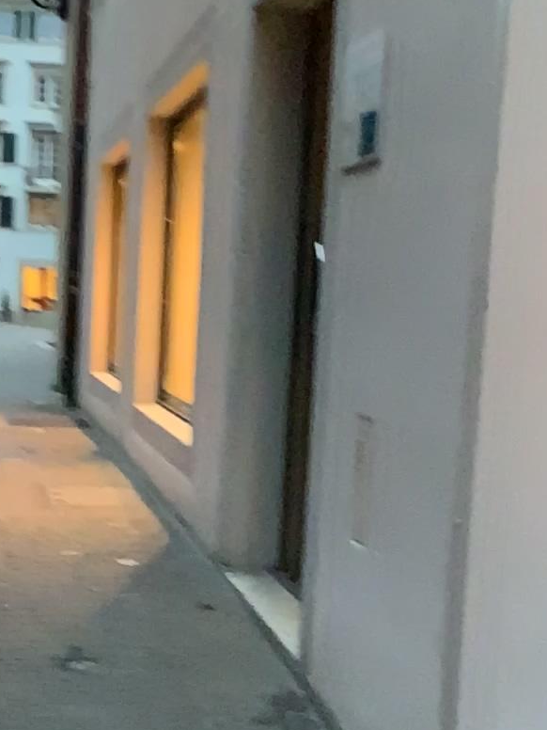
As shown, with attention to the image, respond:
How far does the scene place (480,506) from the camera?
9.24 ft

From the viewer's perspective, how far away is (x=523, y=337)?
2808 millimetres

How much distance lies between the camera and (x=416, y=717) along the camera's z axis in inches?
113

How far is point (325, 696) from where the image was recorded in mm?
3917

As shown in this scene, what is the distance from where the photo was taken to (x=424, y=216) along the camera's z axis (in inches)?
122

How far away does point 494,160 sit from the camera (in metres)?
2.75

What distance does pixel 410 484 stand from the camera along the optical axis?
9.85 feet
